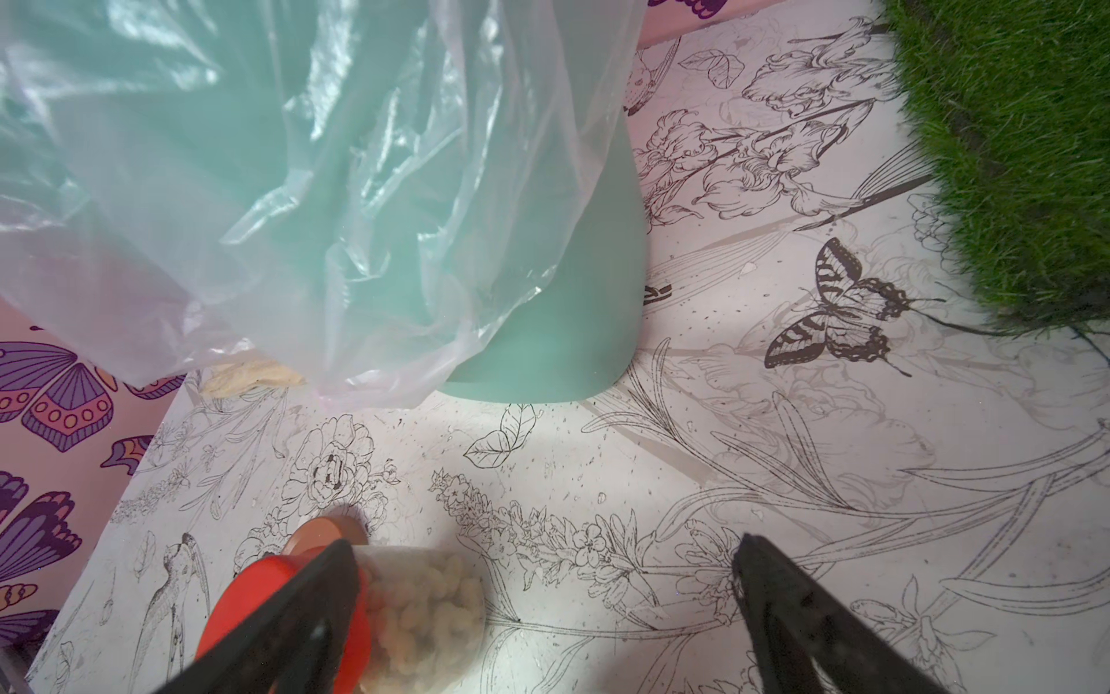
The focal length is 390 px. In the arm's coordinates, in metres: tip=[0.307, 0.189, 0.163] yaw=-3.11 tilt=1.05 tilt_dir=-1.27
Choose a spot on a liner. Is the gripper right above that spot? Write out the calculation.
Liner: at (270, 180)
Where the gripper would land: (666, 574)
Error right in the picture: about -0.032 m
Error up in the picture: about 0.066 m
Picture right, in the arm's axes = (cos(yaw), sin(yaw)) = (cos(-3.11), sin(-3.11)) = (-1.000, -0.032)
Picture up, in the arm's axes = (-sin(yaw), cos(yaw)) = (0.032, -1.000)
Move = error right * picture right + error up * picture up = -0.032 * (-1.000, -0.032) + 0.066 * (0.032, -1.000) = (0.034, -0.065) m
New position = tip + move = (0.307, 0.189) + (0.034, -0.065) = (0.341, 0.124) m
Distance to move = sqrt(0.034^2 + (-0.065)^2) = 0.073 m
Lined up (within 0.02 m)? 0.073 >= 0.02, so no
